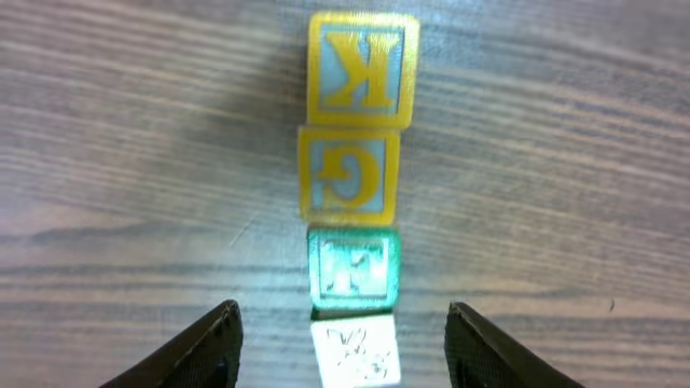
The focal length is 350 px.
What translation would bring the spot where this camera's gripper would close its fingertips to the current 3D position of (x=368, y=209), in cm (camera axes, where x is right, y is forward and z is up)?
(0.8, 1.3, 3.0)

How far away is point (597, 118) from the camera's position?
4.94 inches

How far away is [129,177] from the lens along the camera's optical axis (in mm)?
140

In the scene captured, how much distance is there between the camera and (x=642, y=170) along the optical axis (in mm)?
131

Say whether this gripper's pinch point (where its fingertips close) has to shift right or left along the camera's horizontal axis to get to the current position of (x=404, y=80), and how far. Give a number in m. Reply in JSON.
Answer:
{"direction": "right", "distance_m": 0.017}

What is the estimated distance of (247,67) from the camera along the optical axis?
12.5 cm

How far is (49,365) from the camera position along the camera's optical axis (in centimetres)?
17.2

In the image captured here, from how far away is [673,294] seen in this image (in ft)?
0.477

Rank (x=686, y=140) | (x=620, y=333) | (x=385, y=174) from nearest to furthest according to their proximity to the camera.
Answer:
(x=385, y=174) < (x=686, y=140) < (x=620, y=333)

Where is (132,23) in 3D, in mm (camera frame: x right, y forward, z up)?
(-74, 123, 60)

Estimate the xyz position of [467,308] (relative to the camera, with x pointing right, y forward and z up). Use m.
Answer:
(0.031, 0.086, -0.029)

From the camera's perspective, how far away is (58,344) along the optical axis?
0.550ft

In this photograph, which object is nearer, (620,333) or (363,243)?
(363,243)

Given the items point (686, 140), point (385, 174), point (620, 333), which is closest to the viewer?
point (385, 174)

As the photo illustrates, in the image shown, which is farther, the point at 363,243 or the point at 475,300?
the point at 475,300

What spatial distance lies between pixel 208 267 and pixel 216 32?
3.72 inches

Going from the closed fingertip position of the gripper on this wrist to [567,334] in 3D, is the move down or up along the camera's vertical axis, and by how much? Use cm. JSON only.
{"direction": "down", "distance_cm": 2.8}

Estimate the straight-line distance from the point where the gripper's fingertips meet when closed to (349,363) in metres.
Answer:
0.041

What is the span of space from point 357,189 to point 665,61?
0.380 feet

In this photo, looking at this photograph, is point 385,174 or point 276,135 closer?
point 385,174

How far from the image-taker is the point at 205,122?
0.433ft

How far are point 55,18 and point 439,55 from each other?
0.448 feet

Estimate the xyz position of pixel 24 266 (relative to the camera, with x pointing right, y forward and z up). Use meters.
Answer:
(-0.142, 0.155, -0.033)

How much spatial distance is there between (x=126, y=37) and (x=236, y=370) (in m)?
0.118

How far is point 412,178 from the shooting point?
0.443 ft

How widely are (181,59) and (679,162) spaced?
0.187 meters

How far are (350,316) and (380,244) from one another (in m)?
0.030
